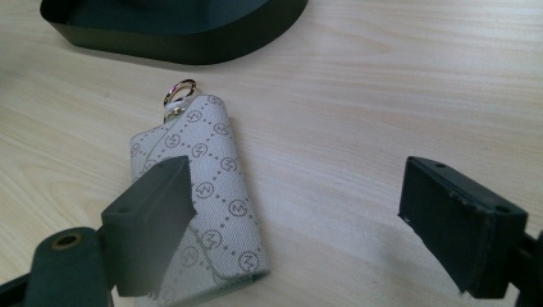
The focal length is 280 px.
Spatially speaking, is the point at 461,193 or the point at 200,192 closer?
the point at 461,193

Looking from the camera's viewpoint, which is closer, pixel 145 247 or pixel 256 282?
pixel 145 247

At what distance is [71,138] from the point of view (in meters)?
0.22

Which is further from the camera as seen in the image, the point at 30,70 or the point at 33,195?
the point at 30,70

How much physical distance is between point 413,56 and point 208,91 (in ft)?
0.46

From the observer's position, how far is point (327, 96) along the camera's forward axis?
0.17 meters

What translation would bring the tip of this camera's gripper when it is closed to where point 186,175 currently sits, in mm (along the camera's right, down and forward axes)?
(-37, 1, -19)

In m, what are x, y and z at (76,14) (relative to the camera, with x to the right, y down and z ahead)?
(-0.228, -0.163, 0.324)

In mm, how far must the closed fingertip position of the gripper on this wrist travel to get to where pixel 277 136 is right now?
59

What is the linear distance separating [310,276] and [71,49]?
323mm

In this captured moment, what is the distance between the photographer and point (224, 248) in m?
0.12

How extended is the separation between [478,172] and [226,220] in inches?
4.71

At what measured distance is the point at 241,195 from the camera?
13.2cm

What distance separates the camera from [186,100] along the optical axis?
0.624 feet

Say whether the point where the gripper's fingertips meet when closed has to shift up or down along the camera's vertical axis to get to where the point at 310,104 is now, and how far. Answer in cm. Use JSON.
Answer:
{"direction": "up", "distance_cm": 3.7}

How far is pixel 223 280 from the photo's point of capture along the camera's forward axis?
0.12 meters

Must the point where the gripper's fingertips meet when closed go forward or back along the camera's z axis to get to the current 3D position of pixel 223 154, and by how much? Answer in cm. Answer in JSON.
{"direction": "forward", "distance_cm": 3.1}

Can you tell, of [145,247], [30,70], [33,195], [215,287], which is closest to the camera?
[145,247]

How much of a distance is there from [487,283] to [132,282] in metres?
0.08

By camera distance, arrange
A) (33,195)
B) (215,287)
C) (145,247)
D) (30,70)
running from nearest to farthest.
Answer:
(145,247) → (215,287) → (33,195) → (30,70)

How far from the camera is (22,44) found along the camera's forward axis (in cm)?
32.4

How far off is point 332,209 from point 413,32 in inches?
5.17

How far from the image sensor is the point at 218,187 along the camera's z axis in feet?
0.43

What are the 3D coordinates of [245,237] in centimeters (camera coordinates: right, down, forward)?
(-1.1, 3.6, 12.0)

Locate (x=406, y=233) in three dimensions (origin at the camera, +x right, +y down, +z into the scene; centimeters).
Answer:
(6.1, 3.6, 12.5)

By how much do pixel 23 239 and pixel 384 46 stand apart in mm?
265

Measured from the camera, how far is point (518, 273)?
6.0cm
